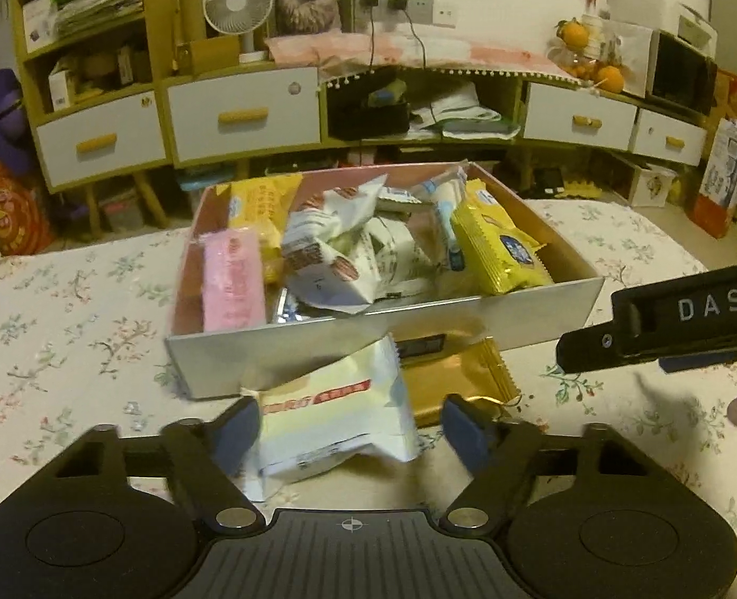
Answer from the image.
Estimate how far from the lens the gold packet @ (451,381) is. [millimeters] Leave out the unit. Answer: 193
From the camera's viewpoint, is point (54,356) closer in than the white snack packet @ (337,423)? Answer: No
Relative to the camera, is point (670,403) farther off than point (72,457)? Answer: Yes
